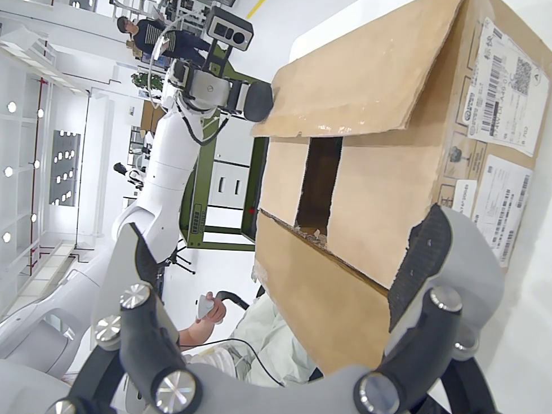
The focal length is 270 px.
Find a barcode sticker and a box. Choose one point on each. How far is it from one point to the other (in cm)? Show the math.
Barcode sticker: pixel (506, 100), depth ≈ 20.9 cm
Box: pixel (423, 106), depth ≈ 19.4 cm
Gap in the image plane ≈ 8.1 cm
Depth gap = 20.9 − 19.4 = 1.5 cm
Total distance = √(gap in the image plane² + depth gap²) = √(8.1² + 1.5²) = 8.2 cm
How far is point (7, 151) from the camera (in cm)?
509.5
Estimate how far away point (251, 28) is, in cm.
39.1
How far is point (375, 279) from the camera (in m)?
0.228
